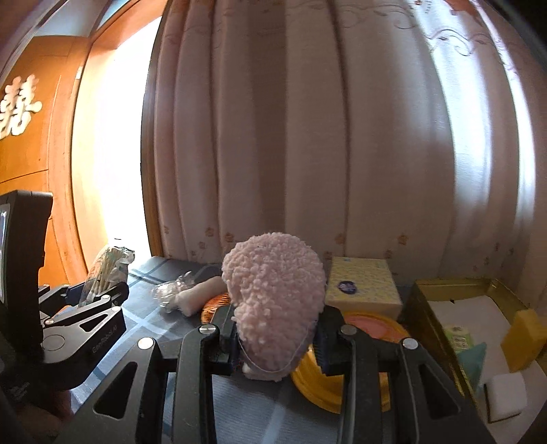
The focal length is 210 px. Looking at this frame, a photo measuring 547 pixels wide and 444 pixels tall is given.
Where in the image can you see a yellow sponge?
(521, 338)

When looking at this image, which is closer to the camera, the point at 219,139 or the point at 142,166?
the point at 219,139

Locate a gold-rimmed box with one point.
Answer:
(455, 283)

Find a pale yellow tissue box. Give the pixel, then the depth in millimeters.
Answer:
[362, 283], 239 millimeters

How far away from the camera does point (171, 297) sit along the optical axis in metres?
0.269

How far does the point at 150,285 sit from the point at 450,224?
540 mm

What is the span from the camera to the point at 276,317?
3.23 inches

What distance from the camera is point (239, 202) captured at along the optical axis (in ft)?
1.106

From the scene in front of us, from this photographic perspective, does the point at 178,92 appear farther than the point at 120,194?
No

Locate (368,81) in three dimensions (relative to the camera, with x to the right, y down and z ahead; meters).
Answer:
(0.139, -0.233, 0.231)

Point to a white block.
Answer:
(506, 396)

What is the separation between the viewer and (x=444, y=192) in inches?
9.79

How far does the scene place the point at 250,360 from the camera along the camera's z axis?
3.10 inches

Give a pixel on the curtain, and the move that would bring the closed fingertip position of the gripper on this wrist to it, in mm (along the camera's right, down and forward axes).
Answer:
(308, 137), offset (46, -182, 154)

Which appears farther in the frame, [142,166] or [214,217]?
[142,166]

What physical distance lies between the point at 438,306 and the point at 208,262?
1.404ft

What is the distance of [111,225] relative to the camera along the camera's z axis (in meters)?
0.979

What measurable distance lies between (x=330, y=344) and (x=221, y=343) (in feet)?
0.143

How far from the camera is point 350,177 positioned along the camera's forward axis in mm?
297

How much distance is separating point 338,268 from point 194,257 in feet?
0.950

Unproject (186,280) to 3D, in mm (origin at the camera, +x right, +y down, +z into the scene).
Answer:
(-146, 74, 317)

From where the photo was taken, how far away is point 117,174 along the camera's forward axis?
2.762ft
